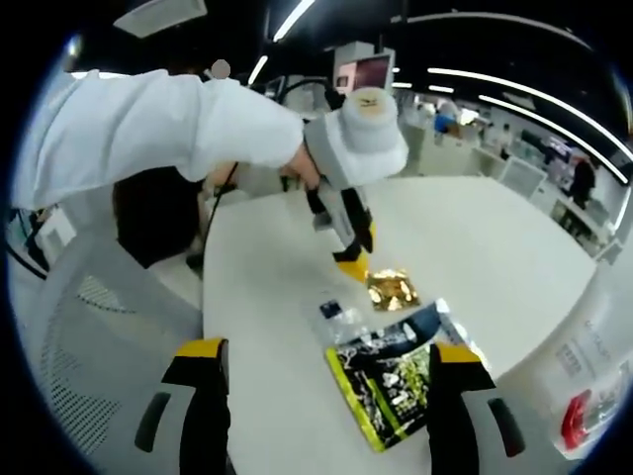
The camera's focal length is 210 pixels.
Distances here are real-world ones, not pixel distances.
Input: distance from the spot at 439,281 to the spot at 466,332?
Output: ~8.8 cm.
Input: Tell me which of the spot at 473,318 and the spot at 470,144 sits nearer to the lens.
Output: The spot at 473,318.
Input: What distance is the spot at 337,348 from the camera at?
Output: ~19.4 cm.
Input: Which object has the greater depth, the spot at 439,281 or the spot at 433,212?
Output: The spot at 433,212.
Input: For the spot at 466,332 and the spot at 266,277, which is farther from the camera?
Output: The spot at 266,277.
